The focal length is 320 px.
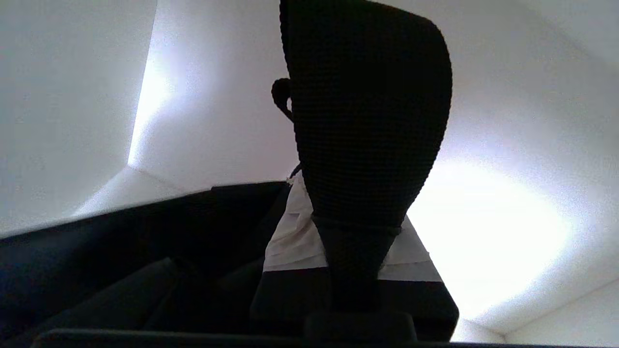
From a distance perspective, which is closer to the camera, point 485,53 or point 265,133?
point 485,53

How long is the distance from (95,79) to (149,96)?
0.331 ft

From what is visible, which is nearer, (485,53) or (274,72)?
(485,53)

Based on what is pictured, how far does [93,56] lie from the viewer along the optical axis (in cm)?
35.6

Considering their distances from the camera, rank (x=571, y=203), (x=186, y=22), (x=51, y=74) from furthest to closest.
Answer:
1. (x=571, y=203)
2. (x=186, y=22)
3. (x=51, y=74)

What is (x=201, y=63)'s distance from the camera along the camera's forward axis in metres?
0.433

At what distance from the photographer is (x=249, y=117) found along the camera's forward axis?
0.475m

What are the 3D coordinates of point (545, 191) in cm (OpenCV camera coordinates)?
(36.0, 1.9, 47.6)

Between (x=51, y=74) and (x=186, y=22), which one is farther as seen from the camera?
(x=186, y=22)

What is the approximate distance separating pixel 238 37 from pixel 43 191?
0.316 meters

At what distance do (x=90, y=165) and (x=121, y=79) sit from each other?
13.5 centimetres

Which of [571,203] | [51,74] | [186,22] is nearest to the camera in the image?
[51,74]

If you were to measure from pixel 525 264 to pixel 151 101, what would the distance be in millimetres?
704

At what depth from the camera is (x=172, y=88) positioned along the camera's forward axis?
46.1 centimetres

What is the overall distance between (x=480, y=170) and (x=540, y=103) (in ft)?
0.395

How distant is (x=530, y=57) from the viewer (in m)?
0.350

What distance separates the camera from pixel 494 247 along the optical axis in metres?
0.559

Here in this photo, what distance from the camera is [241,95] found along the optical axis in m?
0.455

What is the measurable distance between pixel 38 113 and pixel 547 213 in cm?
70.5

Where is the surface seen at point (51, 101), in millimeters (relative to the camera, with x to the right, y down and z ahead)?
(-282, -84, 339)

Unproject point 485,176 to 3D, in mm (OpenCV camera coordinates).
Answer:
(266, -3, 474)

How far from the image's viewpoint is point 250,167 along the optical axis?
0.530 meters

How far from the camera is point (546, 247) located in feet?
1.790
